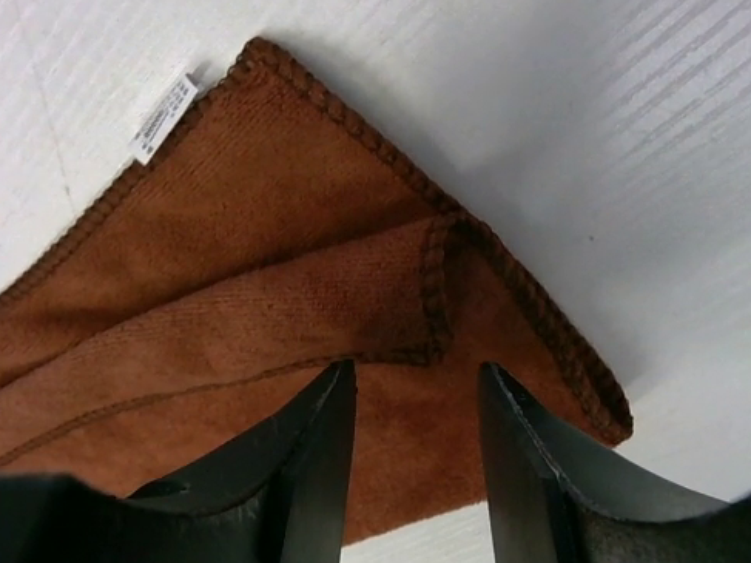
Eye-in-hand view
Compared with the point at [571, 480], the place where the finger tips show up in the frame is higher.
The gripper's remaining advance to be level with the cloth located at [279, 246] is 2.9 cm.
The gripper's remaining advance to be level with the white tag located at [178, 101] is 4.0 cm.
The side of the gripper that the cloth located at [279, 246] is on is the left.
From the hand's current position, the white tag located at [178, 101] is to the left.
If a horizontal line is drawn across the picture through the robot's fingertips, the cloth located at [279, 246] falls above it.
